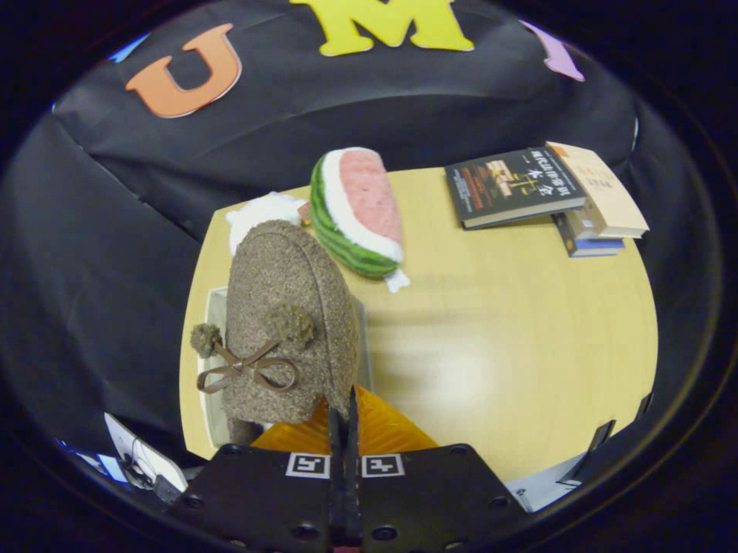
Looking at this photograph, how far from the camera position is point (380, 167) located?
44.4 centimetres

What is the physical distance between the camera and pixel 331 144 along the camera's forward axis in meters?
0.575

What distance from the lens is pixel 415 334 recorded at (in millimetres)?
390

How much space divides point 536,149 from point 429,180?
0.287m

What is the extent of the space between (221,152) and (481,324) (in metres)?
0.799

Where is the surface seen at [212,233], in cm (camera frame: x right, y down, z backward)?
(-45.9, -14.8, -61.9)

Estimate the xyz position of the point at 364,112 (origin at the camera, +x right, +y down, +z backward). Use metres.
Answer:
(-0.003, -0.469, -0.485)

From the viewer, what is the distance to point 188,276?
842 millimetres

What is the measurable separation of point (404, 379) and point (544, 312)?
27.9cm

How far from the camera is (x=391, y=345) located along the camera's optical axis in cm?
38.8

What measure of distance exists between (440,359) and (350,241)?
10.00 inches

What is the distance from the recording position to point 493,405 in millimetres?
304

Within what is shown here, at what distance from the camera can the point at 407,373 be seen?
1.183 ft

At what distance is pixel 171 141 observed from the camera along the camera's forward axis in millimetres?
426

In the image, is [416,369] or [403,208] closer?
[416,369]

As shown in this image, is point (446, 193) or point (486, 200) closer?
point (486, 200)

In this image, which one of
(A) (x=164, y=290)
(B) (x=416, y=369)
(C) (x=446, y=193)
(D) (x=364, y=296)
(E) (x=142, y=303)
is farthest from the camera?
(A) (x=164, y=290)

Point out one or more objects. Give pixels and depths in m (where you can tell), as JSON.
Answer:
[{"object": "brown fuzzy shoe", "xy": [288, 307]}, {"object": "watermelon-slice plush", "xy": [357, 211], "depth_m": 0.366}, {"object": "pale wooden worktop", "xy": [506, 322], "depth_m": 0.363}, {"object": "pale box", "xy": [215, 361]}]
